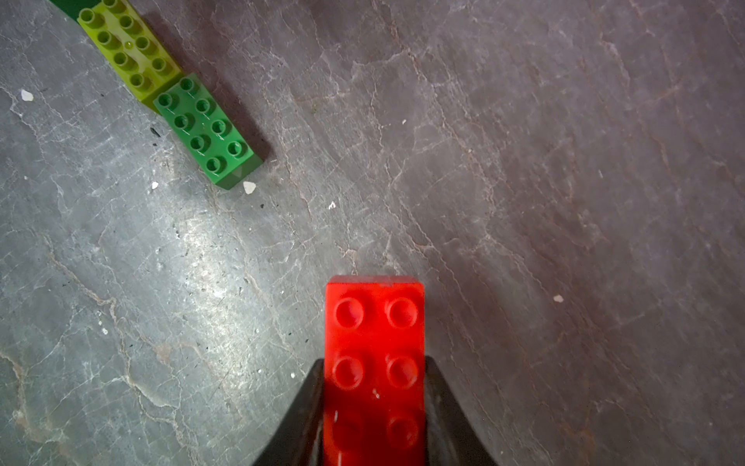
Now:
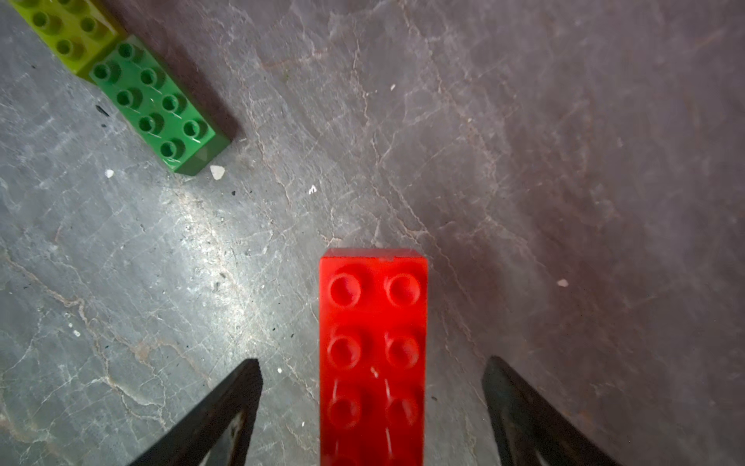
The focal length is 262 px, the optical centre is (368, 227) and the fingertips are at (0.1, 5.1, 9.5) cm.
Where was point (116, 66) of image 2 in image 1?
[176, 96]
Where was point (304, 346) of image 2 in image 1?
[317, 352]
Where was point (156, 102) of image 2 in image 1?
[206, 126]
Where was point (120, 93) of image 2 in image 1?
[178, 117]
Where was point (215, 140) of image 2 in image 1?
[251, 160]
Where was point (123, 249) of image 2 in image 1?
[158, 252]
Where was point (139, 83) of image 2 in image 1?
[194, 110]
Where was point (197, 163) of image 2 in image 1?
[233, 179]
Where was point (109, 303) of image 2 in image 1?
[138, 303]
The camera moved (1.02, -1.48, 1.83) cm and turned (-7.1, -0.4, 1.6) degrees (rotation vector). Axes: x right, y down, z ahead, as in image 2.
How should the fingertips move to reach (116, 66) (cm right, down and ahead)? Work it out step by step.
Match in image 1: (176, 96)
Lens distortion: small
Without the rotation = (176, 96) rotated by (7.1, 0.4, -1.6) degrees = (161, 59)
Shift in x = 161 - 116 = 45 px
Pixels from centre = 161 - 368 = -207 px
Depth = (focal length × move right - pixels from centre × move ahead) / shift = (262 × 1.02 - (-207) × 1.83) / 45 = (267.24 - (-378.81)) / 45 = 646.05 / 45 = 14.4 cm
Right of the camera ≈ -14.0 cm
Down from the camera ≈ -8.3 cm
From the fingertips = (right, down, depth) - fingertips = (-14.0, -8.3, 14.4) - (0.1, 5.1, 9.5) = (-14.1, -13.4, 4.9) cm
If I closed now, would that point be between the fingertips? no
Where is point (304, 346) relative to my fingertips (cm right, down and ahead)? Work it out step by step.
Match in image 1: (317, 352)
Lens distortion: small
Without the rotation = (317, 352) rotated by (7.1, 0.4, -1.6) degrees = (324, 315)
Shift in y = 315 - 346 = -31 px
Pixels from centre = 315 - 227 = 88 px
Depth = (focal length × move down - pixels from centre × move ahead) / shift = (262 × (-1.48) - 88 × 1.83) / (-31) = (-387.76 - 161.04) / (-31) = -548.8 / (-31) = 17.7 cm
Right of the camera ≈ -4.4 cm
Down from the camera ≈ 7.5 cm
From the fingertips = (right, down, depth) - fingertips = (-4.4, 7.5, 17.7) - (0.1, 5.1, 9.5) = (-4.5, 2.4, 8.2) cm
If I closed now, would that point be between the fingertips? no
